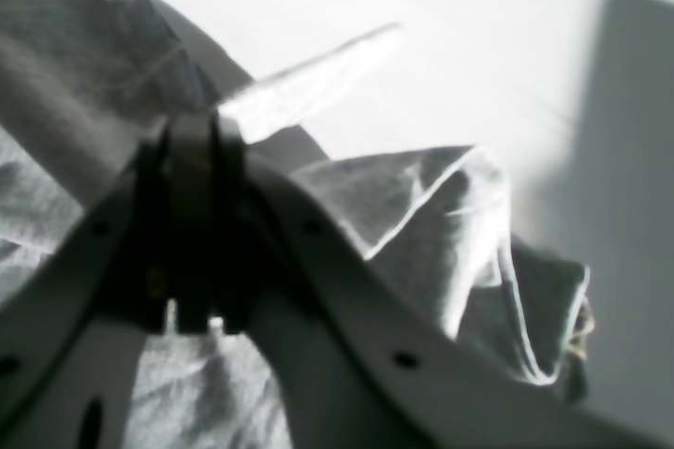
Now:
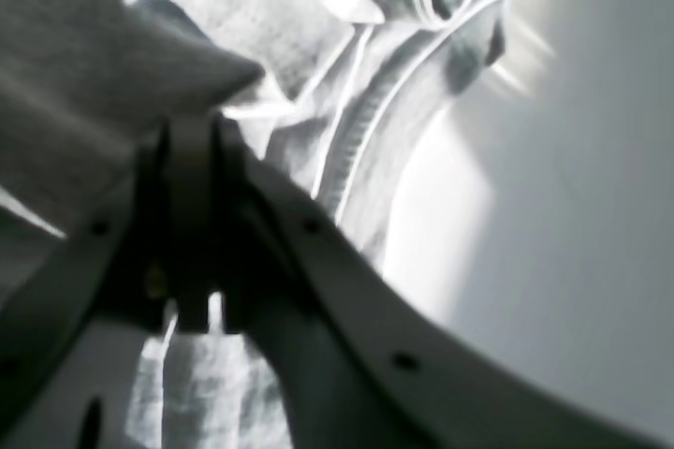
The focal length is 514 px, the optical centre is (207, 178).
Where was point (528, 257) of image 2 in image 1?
out of view
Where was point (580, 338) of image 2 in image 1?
out of view
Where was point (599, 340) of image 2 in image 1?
out of view
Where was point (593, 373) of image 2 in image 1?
out of view
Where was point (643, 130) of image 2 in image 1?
[652, 337]
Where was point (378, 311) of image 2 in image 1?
on the gripper
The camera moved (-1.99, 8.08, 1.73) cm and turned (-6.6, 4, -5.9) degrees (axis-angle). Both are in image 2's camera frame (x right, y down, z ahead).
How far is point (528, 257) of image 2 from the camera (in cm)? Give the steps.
Same point in image 1: out of view, so can't triangulate
Depth by eye ≈ 21.9 cm
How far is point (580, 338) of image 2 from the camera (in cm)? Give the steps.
Same point in image 1: out of view, so can't triangulate
Depth by eye ≈ 22.4 cm
